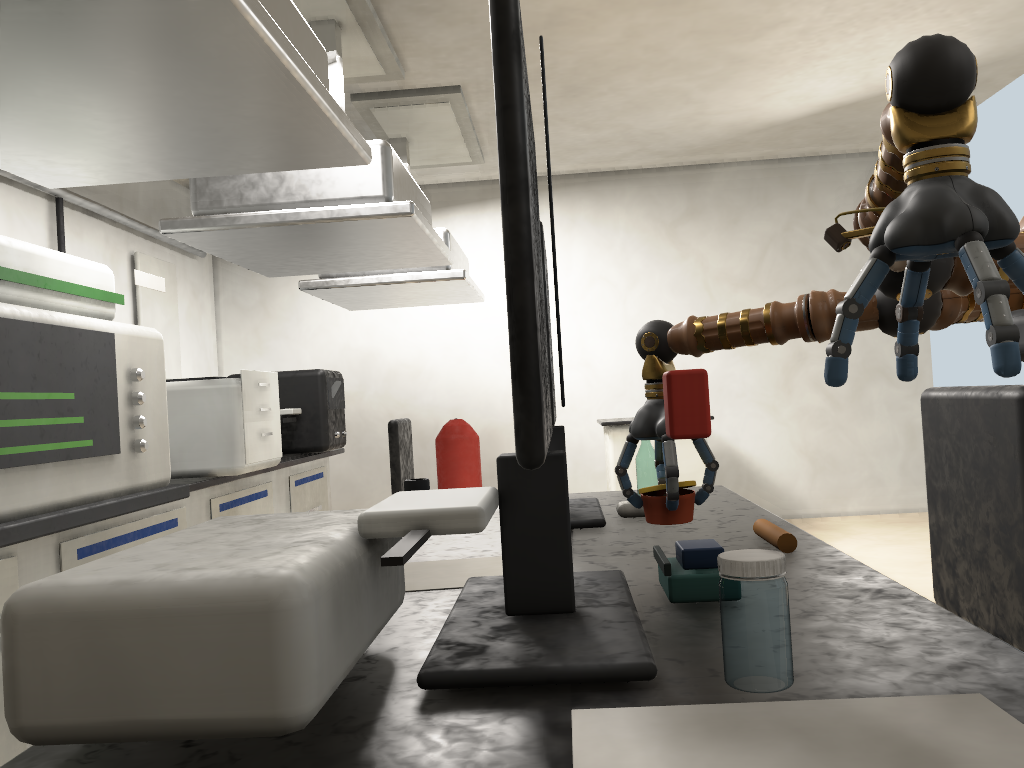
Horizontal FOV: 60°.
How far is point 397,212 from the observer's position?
370.7 centimetres

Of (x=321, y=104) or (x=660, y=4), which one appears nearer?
(x=321, y=104)

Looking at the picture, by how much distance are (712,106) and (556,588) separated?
18.983 feet

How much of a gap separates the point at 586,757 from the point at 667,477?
0.834 m

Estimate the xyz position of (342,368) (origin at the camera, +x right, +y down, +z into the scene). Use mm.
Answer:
(-1535, -140, 8046)

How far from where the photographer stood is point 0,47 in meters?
1.835

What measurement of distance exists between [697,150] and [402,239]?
4034mm

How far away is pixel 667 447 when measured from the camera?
5.057 ft

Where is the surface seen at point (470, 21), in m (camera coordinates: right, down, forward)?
(-0.217, -1.897, 4.649)

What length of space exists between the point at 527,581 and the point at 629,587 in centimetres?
30.1

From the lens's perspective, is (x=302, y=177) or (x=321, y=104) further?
(x=302, y=177)

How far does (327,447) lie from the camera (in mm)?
6034

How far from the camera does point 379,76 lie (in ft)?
17.096

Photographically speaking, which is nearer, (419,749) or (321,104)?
(419,749)

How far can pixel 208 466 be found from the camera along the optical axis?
14.202 feet

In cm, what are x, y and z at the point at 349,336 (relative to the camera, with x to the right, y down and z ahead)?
(-147.2, -43.0, 804.7)

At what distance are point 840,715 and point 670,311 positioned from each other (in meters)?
7.243

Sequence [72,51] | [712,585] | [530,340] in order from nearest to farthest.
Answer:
1. [530,340]
2. [712,585]
3. [72,51]

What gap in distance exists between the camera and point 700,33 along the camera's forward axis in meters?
4.986

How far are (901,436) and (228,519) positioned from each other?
762.3 cm

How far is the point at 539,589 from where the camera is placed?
1.129 m

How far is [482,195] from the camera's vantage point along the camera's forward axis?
799.6 cm

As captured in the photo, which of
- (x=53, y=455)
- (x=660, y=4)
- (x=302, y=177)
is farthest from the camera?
(x=660, y=4)
